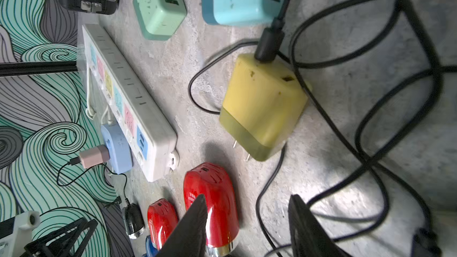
When the white power strip near (149, 133) is pulled away from the yellow adapter near (265, 99), which side of the white power strip near (149, 133) goes last, left or right?
Answer: right
Would 'it's to the left of the white power strip near (149, 133)' be a correct hint for locating the yellow adapter near (265, 99) in this photo?
Answer: no
